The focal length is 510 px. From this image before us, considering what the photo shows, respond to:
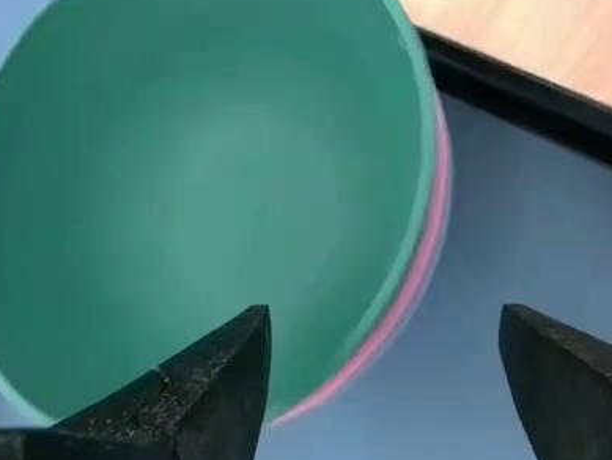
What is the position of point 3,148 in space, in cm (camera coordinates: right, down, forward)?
(-9.3, -2.5, 16.3)

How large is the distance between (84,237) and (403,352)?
0.122 metres

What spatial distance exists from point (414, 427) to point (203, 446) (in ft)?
0.436

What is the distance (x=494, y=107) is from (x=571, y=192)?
0.149 feet

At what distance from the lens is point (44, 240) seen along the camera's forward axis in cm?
17.4

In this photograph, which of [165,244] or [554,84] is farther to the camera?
[165,244]

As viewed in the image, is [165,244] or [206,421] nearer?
[206,421]

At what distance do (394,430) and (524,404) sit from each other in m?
0.103

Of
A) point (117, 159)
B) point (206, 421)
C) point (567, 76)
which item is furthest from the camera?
point (117, 159)

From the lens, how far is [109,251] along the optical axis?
0.604 feet

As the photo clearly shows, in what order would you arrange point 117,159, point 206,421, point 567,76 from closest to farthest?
point 206,421, point 567,76, point 117,159

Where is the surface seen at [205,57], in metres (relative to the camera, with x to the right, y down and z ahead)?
(-0.034, -0.059, 0.178)

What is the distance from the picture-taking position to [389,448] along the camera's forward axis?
0.184m

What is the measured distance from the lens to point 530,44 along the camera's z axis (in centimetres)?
15.9

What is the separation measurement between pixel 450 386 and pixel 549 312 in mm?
44

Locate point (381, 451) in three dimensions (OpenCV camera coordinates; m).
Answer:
(0.028, 0.082, 0.185)

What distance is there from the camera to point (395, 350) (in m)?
0.192

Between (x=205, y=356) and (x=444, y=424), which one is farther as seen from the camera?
(x=444, y=424)

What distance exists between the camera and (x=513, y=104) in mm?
193

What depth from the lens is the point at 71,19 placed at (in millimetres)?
159

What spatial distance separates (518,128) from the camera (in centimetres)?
19.3

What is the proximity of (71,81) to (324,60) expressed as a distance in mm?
82

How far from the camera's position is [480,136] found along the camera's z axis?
7.80 inches
